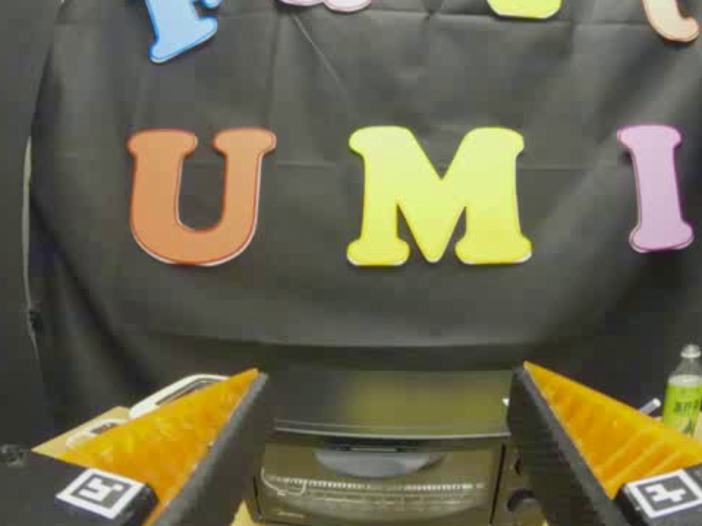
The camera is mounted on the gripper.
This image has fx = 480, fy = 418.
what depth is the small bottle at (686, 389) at 54.2 cm
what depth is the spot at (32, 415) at 82.0 cm
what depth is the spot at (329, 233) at 86.1 cm
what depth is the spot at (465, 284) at 83.6 cm
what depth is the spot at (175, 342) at 84.8 cm
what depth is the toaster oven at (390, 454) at 42.4 cm
